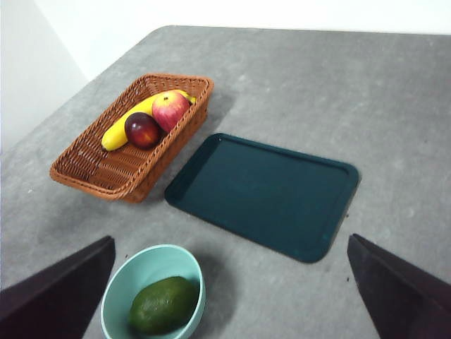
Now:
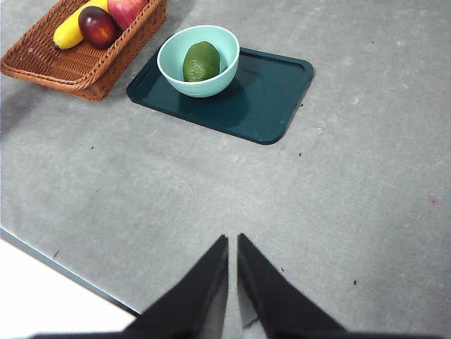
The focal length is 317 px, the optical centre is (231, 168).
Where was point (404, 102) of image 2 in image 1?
out of view
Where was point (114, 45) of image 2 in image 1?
[154, 152]
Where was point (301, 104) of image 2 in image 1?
[347, 214]
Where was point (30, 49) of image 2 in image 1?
[80, 152]
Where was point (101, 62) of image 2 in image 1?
[140, 170]
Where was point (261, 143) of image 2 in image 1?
[302, 261]
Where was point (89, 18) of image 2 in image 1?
[134, 124]
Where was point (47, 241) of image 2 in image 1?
out of view
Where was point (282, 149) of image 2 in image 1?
[326, 270]
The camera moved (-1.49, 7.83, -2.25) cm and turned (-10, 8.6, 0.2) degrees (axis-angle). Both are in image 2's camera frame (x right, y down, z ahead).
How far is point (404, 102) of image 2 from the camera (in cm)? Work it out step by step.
In image 1: out of view, so can't triangulate
Depth ≈ 44.1 cm
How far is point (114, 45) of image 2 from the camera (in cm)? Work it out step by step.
In image 1: (154, 152)
Lens distortion: small
Corrected for the turn = (154, 152) rotated by (10, -8.6, -0.2) degrees = (98, 93)
Shift in y = 93 - 45 = 48 px
Pixels from centre = 93 - 168 = -75 px
Depth = (focal length × move down - pixels from centre × move ahead) / shift = (317 × 7.83 - (-75) × (-2.25)) / 48 = (2482.11 - 168.75) / 48 = 2313.36 / 48 = 48.2 cm
